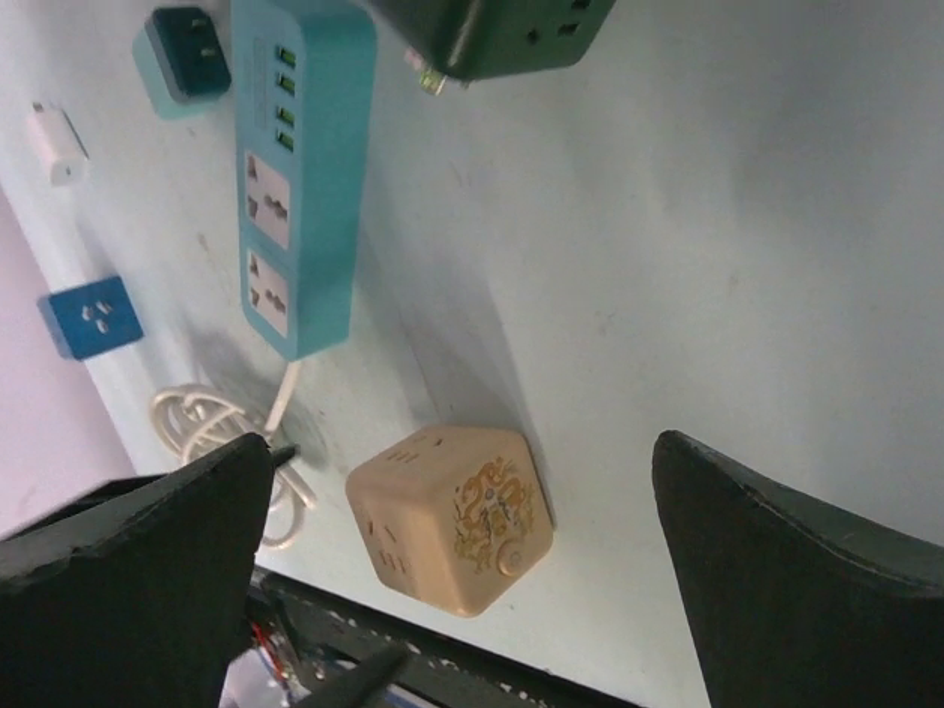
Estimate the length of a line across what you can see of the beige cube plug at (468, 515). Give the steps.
Real size ≈ 7.5 cm
Endpoints: (368, 553), (540, 488)
Size in pixels = sqrt((540 - 368)^2 + (553 - 488)^2) = 184 px
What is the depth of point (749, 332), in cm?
17.7
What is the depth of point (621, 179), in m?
0.187
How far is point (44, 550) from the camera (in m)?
0.081
